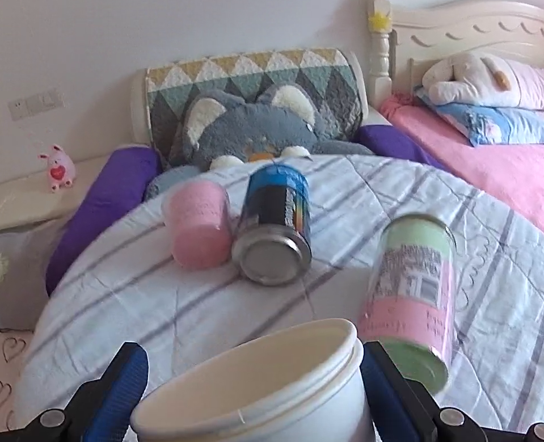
Prompt: Could you figure out which of the round cloth-covered table located at (x=513, y=291) and the nightstand located at (x=13, y=211) is farther away?
Response: The nightstand is further.

Prompt: Not the pixel distance, the real one: how far is the surface at (x=432, y=257) from the surface at (x=176, y=115)?
Response: roughly 940mm

Prompt: Is the surface at (x=190, y=47) in excess of 3000mm from the lens? Write 1 for yes and 0 for no.
Response: 0

Prompt: What distance separates the surface at (x=506, y=201) from the camera?
Response: Close to 659mm.

Prompt: depth from camera for the surface at (x=176, y=115)
Response: 999mm.

Prompt: how about the surface at (x=432, y=257), is it farther than 300mm from the camera
Write 1 for yes and 0 for no.
Response: 0

